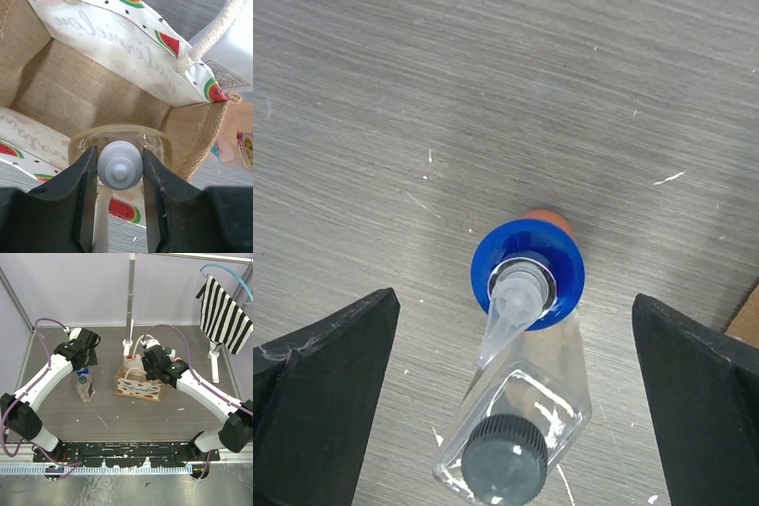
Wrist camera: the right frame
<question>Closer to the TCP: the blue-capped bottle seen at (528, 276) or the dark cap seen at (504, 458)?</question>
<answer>blue-capped bottle</answer>
